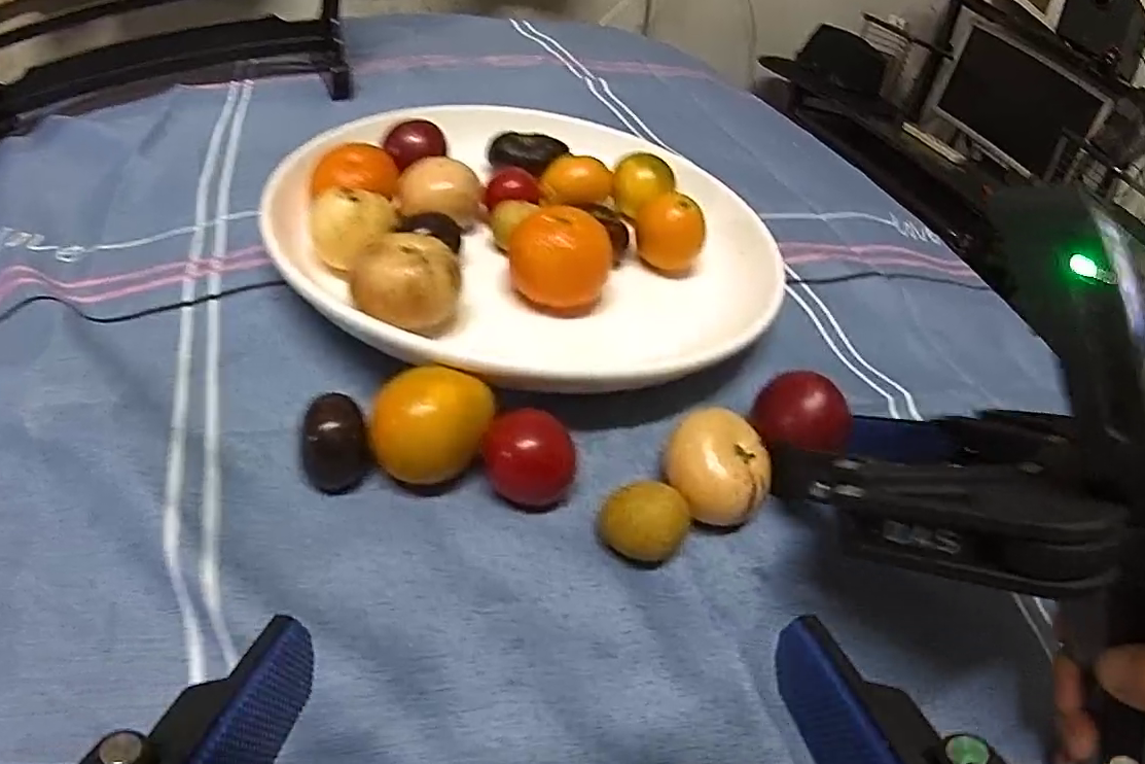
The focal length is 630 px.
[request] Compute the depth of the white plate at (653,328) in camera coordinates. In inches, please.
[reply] Maybe 11.0 inches.
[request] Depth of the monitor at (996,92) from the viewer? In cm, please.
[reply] It's roughly 101.4 centimeters from the lens.
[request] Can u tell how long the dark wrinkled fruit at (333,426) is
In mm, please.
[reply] Looks like 31 millimeters.
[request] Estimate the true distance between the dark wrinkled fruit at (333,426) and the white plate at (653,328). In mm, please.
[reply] It's about 153 millimeters.
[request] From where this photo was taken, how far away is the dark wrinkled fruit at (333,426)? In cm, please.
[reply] Depth: 19.3 centimeters.
